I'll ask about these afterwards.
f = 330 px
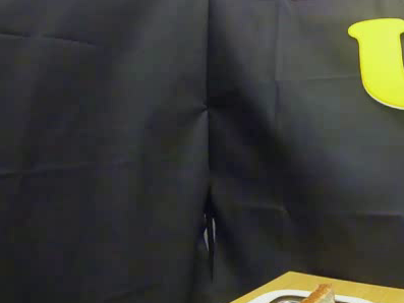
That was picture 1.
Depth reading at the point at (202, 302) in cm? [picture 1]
approximately 96.5 cm
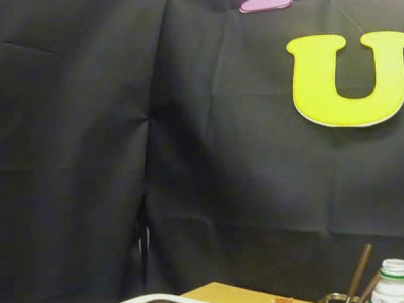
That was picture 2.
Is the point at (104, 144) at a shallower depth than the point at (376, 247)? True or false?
false
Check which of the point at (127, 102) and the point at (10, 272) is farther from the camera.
the point at (127, 102)
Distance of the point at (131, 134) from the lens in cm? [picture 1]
approximately 86.8 cm
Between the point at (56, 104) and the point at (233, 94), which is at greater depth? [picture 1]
the point at (233, 94)
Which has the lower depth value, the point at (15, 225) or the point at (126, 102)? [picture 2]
the point at (15, 225)
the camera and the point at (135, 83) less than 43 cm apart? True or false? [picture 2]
false
